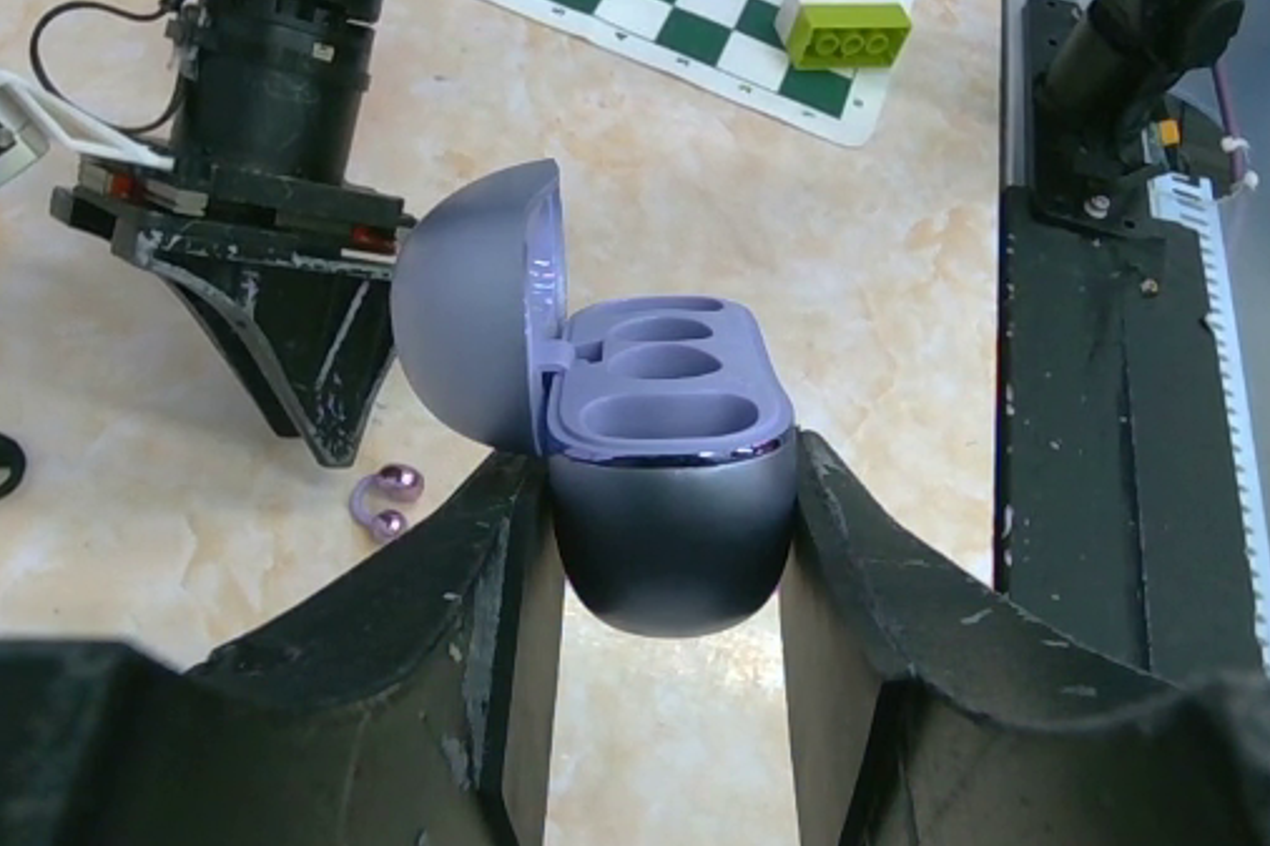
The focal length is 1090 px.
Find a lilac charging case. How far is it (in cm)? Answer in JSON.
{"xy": [623, 387], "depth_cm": 11.6}
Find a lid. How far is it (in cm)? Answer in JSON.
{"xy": [483, 267], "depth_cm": 11.4}
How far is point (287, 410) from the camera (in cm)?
37.8
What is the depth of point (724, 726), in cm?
39.8
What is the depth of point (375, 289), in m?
0.375
